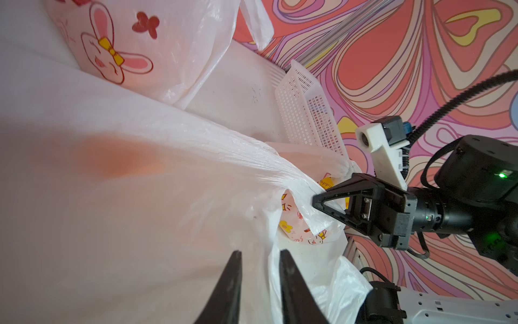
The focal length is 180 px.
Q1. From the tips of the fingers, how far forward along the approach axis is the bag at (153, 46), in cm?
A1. About 17.1 cm.

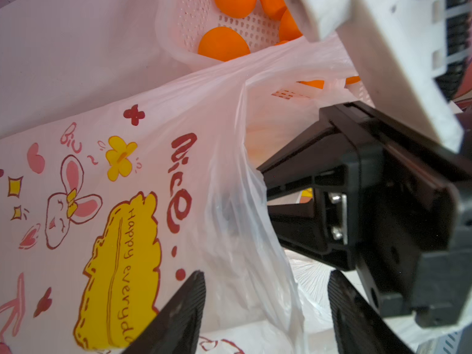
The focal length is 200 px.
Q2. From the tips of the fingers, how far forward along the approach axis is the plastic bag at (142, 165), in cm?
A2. About 9.7 cm.

